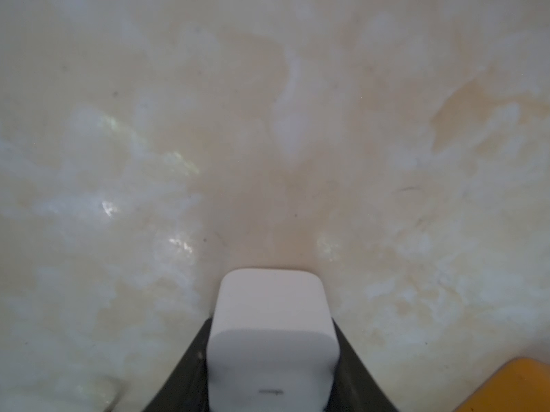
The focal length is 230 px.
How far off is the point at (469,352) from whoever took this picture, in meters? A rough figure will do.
about 0.12 meters
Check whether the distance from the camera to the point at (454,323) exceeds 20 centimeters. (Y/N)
N
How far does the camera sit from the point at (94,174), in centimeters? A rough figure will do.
about 7 centimeters
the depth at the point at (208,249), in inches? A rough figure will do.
about 3 inches
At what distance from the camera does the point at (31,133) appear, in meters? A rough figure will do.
about 0.06 meters
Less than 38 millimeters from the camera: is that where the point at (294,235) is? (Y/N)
N
